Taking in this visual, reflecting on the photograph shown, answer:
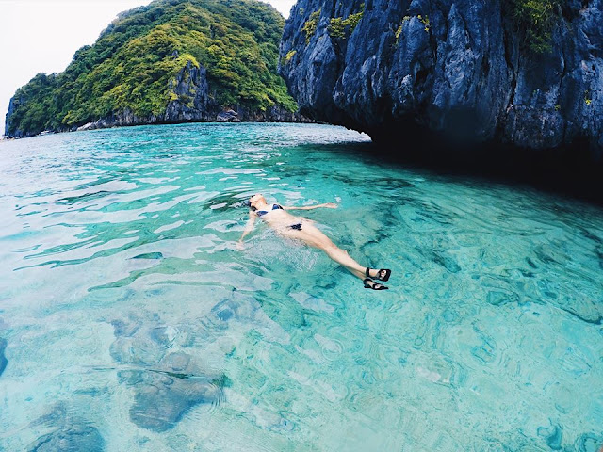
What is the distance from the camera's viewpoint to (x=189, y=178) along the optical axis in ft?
32.8

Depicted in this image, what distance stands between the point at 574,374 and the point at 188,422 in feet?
11.4

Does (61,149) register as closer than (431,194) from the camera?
No

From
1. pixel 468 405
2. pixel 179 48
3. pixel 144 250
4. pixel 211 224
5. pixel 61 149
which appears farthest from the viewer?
pixel 179 48

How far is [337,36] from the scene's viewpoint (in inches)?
553

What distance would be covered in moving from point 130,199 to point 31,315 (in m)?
4.63

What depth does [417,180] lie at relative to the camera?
10.2m

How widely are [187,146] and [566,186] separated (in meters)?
18.3

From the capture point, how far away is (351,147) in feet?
62.6

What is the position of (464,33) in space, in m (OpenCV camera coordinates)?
(4.87, -5.77, 9.34)

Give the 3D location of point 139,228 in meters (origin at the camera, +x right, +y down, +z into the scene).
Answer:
(-3.07, 0.04, 5.93)

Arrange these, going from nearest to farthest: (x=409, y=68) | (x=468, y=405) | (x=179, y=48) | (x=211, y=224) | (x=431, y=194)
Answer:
(x=468, y=405) < (x=211, y=224) < (x=431, y=194) < (x=409, y=68) < (x=179, y=48)

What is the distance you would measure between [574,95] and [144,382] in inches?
499

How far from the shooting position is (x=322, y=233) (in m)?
5.35

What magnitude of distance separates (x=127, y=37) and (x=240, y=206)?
85.2 metres

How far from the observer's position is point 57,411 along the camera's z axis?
8.24 feet

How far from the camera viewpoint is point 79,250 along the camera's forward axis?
5156mm

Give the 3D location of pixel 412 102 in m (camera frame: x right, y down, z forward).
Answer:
(3.77, -4.22, 10.61)

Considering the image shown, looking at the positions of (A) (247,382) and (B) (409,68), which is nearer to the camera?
(A) (247,382)

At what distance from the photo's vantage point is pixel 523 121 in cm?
996

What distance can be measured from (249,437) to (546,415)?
2399 millimetres

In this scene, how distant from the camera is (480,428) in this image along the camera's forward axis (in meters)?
2.41

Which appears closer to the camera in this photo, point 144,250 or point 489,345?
point 489,345
